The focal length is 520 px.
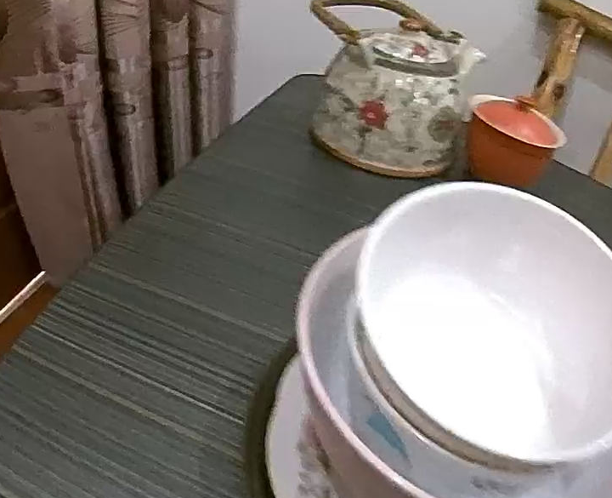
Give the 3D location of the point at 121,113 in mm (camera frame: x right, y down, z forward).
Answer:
(-273, -217, 743)

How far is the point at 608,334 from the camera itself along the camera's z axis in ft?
0.58

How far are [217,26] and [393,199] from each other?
569mm

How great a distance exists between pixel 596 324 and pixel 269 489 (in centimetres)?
14.6

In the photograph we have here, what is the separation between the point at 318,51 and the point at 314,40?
0.78 inches

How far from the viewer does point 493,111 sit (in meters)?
0.42

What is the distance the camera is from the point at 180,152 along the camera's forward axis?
35.60 inches

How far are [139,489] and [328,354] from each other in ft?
0.39

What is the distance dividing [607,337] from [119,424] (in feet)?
0.74

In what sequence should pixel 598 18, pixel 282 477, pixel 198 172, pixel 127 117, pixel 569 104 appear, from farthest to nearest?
pixel 127 117 > pixel 569 104 > pixel 598 18 > pixel 198 172 > pixel 282 477

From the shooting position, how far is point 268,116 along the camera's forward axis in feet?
1.61

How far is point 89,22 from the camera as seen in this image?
0.61 meters

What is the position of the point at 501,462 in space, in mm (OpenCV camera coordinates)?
(58, 59, 135)

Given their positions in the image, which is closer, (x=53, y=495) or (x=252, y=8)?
(x=53, y=495)

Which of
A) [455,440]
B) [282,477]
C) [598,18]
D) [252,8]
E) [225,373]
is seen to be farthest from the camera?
[252,8]

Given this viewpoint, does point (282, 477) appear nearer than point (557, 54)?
Yes

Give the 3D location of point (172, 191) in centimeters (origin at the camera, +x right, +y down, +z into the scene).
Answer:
(-9.9, -4.6, 38.4)

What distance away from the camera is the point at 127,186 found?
83.0cm

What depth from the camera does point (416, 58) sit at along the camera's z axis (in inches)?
15.56

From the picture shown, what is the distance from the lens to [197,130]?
0.93 m

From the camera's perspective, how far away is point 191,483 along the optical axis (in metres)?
0.22

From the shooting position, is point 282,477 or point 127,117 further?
point 127,117

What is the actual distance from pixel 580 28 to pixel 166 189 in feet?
1.80
